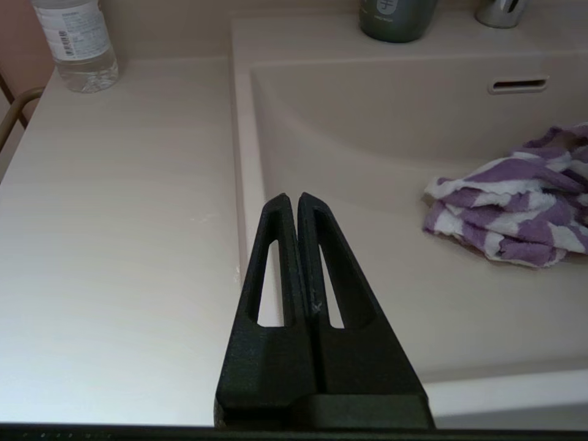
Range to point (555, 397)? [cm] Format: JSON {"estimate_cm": 21.6}
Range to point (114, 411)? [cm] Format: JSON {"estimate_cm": 23.6}
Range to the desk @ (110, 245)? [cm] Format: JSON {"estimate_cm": 31.5}
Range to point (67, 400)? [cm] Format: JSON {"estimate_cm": 23.7}
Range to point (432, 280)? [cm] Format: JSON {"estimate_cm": 38.7}
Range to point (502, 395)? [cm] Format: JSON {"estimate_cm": 21.5}
